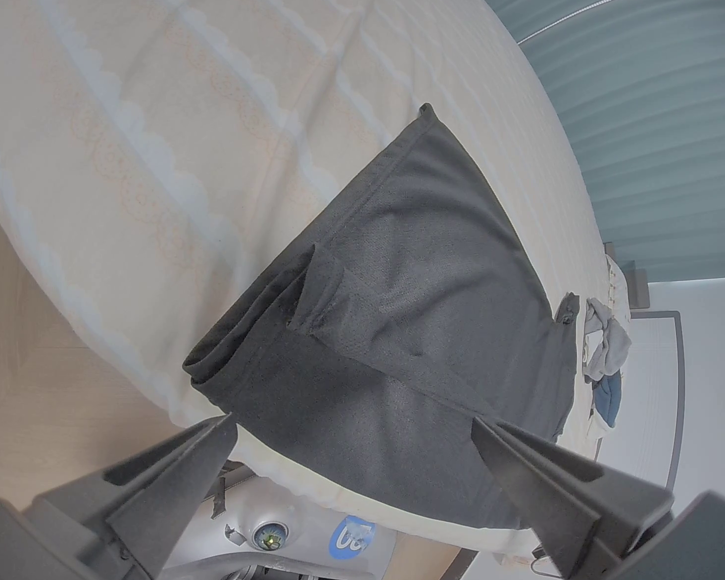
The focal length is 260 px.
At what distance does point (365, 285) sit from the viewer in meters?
0.156

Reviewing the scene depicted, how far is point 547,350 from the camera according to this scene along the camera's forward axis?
1.105ft

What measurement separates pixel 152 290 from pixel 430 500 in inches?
9.97

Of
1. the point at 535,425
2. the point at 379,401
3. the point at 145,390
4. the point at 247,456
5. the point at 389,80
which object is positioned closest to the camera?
the point at 145,390

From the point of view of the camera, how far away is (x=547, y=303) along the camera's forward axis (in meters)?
0.335

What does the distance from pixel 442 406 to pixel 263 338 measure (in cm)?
14.8

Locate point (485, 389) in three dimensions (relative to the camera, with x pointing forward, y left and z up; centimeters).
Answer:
(22.8, -12.1, -9.6)

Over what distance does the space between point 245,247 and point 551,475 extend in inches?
5.82

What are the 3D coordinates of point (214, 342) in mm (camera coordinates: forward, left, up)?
(108, 69, -24)

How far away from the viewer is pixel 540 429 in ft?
1.098

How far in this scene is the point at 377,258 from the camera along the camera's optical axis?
0.539 ft

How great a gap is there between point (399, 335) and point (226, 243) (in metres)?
0.117

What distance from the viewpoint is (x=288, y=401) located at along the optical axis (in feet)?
0.409

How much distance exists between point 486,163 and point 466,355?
232 mm

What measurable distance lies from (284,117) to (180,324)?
0.132 metres

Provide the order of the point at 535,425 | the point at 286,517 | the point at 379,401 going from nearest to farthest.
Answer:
1. the point at 379,401
2. the point at 286,517
3. the point at 535,425

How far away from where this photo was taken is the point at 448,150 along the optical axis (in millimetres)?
219

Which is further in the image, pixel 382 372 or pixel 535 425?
pixel 535 425

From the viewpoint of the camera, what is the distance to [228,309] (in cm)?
11.4

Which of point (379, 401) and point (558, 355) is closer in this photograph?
point (379, 401)

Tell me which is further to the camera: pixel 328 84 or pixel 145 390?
pixel 328 84

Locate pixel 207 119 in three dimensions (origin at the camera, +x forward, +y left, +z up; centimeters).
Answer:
(10.9, 8.3, 9.3)

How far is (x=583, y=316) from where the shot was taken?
56.5cm
